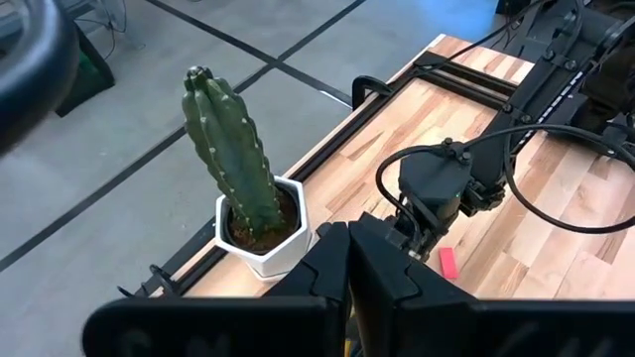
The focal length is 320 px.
depth of the spot at pixel (245, 142)
Round it.
=> about 0.3 meters
What's the range from the camera to the spot at pixel (523, 74)? Round it.
=> about 0.7 meters
How far back from the lens is the spot at pixel (169, 180)? Round it.
=> about 1.8 meters
Pick the nearer of the spot at pixel (379, 329) and the spot at pixel (58, 150).
=> the spot at pixel (379, 329)
Tell me the distance between the camera and the spot at pixel (408, 47). Round it.
=> about 2.2 meters
How far is the spot at pixel (331, 30) from me, looking through this camera? Round it.
=> about 2.4 meters
How distant is the spot at pixel (379, 329) from the spot at pixel (58, 150)? Round it.
=> about 2.7 meters
What's the spatial distance between the spot at pixel (169, 180) and the spot at pixel (523, 74)? Round it.
=> about 1.8 meters
